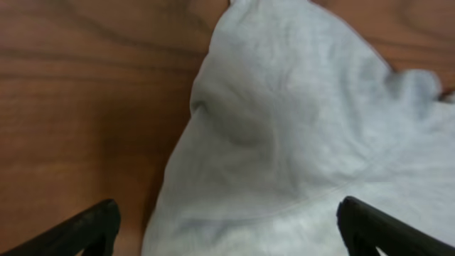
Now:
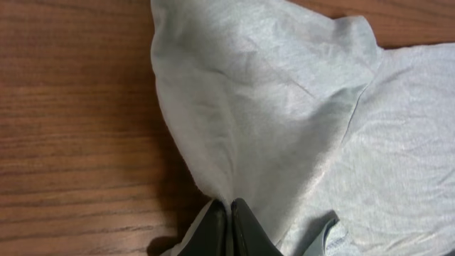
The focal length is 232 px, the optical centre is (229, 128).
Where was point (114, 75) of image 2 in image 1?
[136, 146]
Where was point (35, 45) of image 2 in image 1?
[59, 119]
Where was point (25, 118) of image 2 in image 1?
[44, 197]
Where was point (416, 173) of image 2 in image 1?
out of view
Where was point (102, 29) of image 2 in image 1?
[124, 99]
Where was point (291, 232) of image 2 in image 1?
out of view
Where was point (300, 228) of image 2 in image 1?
out of view
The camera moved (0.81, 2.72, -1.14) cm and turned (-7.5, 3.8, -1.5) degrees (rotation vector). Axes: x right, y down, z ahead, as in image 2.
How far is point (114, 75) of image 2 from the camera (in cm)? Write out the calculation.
Match in image 1: (136, 146)
Lens distortion: small
Corrected for the turn = (136, 146) rotated by (7.5, -3.8, 1.5) degrees = (118, 113)
Disparity in y = 113 - 75 = 38 px
Pixels from centre = 113 - 128 = -15 px
Depth = (focal length * move down - pixels from centre * move ahead) / disparity = (232 * 2.72 - (-15) * (-1.14)) / 38 = (631.04 - 17.1) / 38 = 613.94 / 38 = 16.2 cm
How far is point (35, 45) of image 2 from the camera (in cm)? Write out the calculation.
Match in image 1: (59, 119)
Lens distortion: small
Corrected for the turn = (59, 119) rotated by (7.5, -3.8, 1.5) degrees = (32, 82)
Disparity in y = 82 - 45 = 37 px
Pixels from centre = 82 - 128 = -46 px
Depth = (focal length * move down - pixels from centre * move ahead) / disparity = (232 * 2.72 - (-46) * (-1.14)) / 37 = (631.04 - 52.44) / 37 = 578.6 / 37 = 15.6 cm
